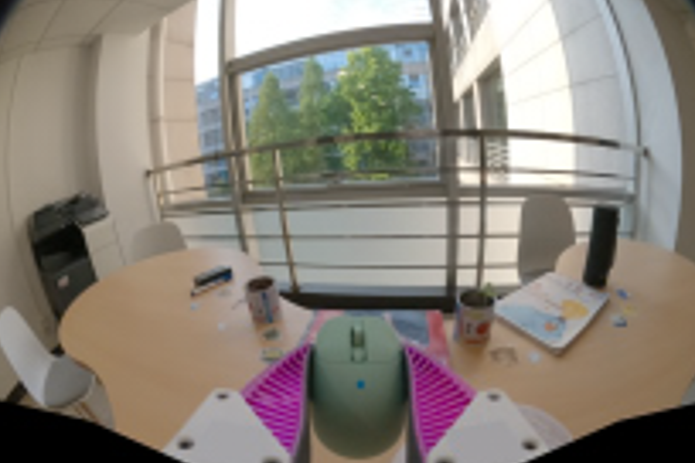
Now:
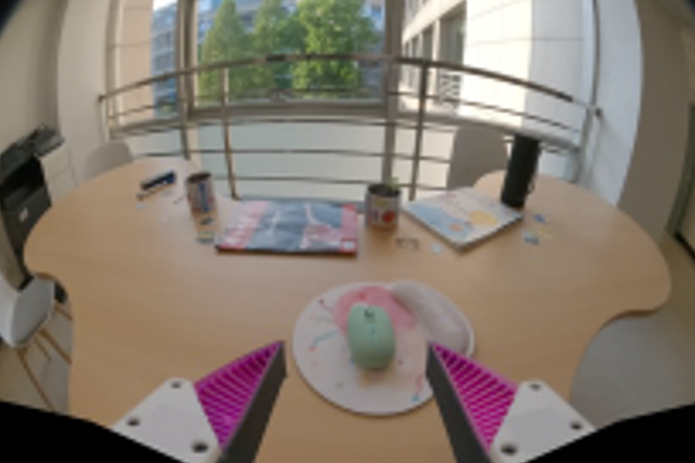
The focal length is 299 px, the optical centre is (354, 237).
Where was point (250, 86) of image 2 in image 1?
[302, 166]
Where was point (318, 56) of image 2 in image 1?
[366, 134]
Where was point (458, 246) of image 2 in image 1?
[557, 351]
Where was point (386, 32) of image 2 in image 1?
[436, 102]
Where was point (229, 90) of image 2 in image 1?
[283, 174]
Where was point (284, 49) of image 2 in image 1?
[331, 126]
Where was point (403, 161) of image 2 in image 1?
[468, 241]
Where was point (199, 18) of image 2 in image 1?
[243, 95]
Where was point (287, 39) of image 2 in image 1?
[333, 115]
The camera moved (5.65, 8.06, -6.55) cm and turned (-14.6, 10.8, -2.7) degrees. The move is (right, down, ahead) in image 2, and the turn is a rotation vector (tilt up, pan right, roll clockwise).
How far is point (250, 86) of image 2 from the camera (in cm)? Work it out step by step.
Match in image 1: (302, 166)
Lens distortion: too large to triangulate
Depth by eye ≈ 176.6 cm
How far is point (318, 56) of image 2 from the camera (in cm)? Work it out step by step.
Match in image 1: (366, 134)
Lens distortion: too large to triangulate
Depth by eye ≈ 161.4 cm
